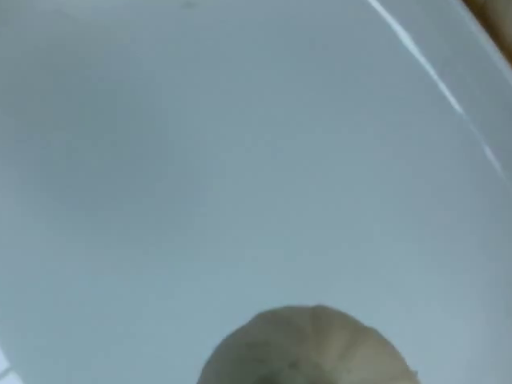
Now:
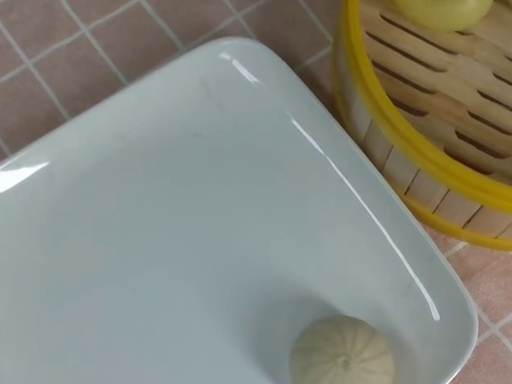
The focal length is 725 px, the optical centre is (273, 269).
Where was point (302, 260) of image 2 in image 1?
[361, 228]
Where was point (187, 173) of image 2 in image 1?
[170, 74]
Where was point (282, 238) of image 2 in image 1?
[327, 189]
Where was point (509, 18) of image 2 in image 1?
out of view
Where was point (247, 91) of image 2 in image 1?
out of view
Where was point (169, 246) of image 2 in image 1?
[144, 204]
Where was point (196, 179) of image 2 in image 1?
[186, 84]
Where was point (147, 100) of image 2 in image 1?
out of view
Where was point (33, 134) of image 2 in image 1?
out of view
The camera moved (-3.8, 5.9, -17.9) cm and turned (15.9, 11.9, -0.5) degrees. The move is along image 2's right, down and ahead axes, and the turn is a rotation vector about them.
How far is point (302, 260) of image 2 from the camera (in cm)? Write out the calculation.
Same point in image 1: (361, 228)
Lens distortion: small
With the camera's turn undone = (361, 228) rotated by (-15.9, -11.9, 0.5) degrees = (209, 433)
Disparity in y = 433 − 260 = 173 px
Pixels from centre = 433 − 269 = 164 px
Depth = (focal length × move down − pixels from centre × move ahead) / disparity = (725 × 5.9 − 164 × (-17.9)) / 173 = (4277.5 − (-2935.6)) / 173 = 7213.1 / 173 = 41.7 cm
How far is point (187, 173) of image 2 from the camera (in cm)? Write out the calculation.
Same point in image 1: (170, 74)
Lens distortion: small
With the camera's turn undone = (170, 74) rotated by (-15.9, -11.9, 0.5) degrees = (16, 274)
Disparity in x = 16 − 187 = -171 px
Pixels from centre = 16 − 273 = -257 px
Depth = (focal length × move right − pixels from centre × move ahead) / disparity = (725 × (-3.8) − (-257) × (-17.9)) / (-171) = (-2755 − 4600.3) / (-171) = -7355.3 / (-171) = 43.0 cm
